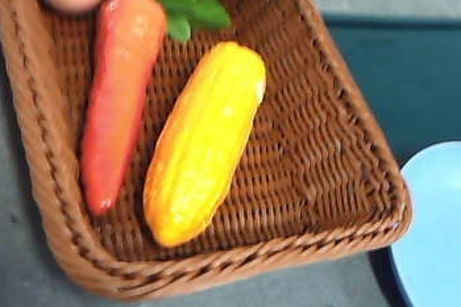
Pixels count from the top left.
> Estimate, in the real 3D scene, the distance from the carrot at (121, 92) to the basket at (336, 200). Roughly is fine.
Approx. 14 cm
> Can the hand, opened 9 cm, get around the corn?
Yep
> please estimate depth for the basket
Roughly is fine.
Approx. 37 cm
